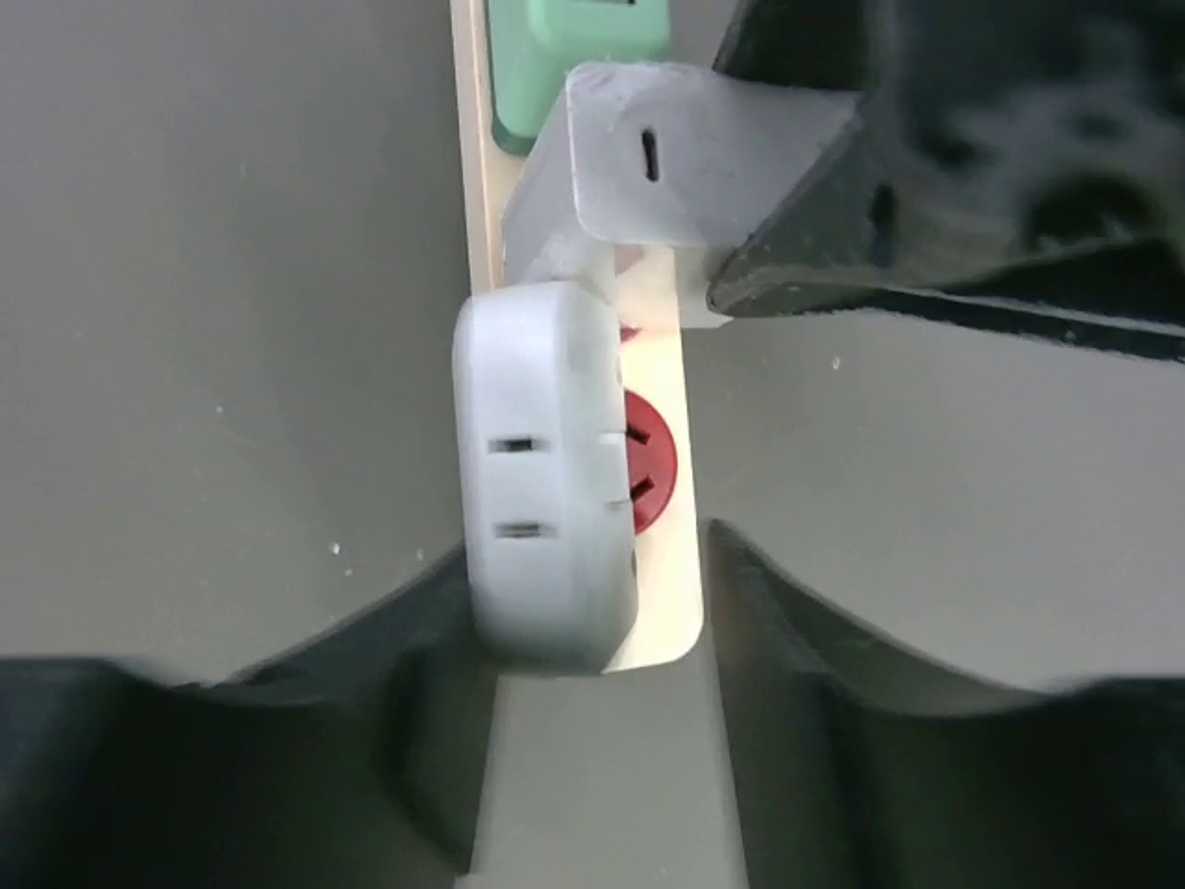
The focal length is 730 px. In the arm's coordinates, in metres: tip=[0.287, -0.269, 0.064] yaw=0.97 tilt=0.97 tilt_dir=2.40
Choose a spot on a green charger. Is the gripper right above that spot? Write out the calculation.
Green charger: pixel (576, 28)
Where the gripper would land: (606, 538)
Gap right in the image ≈ -0.011 m
Gap up in the image ≈ 0.086 m
Image right, in the arm's axes = (cos(yaw), sin(yaw)) = (cos(0.97), sin(0.97)) = (0.565, 0.825)
Image up, in the arm's axes = (-sin(yaw), cos(yaw)) = (-0.825, 0.565)
Move = gap right × image right + gap up × image up = -0.011 × (0.565, 0.825) + 0.086 × (-0.825, 0.565) = (-0.077, 0.040) m
Target = tip + move = (0.287, -0.269) + (-0.077, 0.040) = (0.210, -0.229) m
Distance to move = √((-0.077)² + 0.040²) = 0.087 m
Lined up (within 0.02 m)? 0.087 ≥ 0.02, so no
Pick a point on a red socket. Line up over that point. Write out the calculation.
Red socket: pixel (648, 465)
Where the gripper would land: (606, 538)
Gap right in the image ≈ 0.010 m
Gap up in the image ≈ 0.015 m
Image right, in the arm's axes = (cos(yaw), sin(yaw)) = (cos(0.97), sin(0.97)) = (0.565, 0.825)
Image up, in the arm's axes = (-sin(yaw), cos(yaw)) = (-0.825, 0.565)
Move = gap right × image right + gap up × image up = 0.010 × (0.565, 0.825) + 0.015 × (-0.825, 0.565) = (-0.007, 0.017) m
Target = tip + move = (0.287, -0.269) + (-0.007, 0.017) = (0.280, -0.252) m
Distance to move = √((-0.007)² + 0.017²) = 0.018 m
Lined up before the move (within 0.02 m)? 0.018 < 0.02, so yes
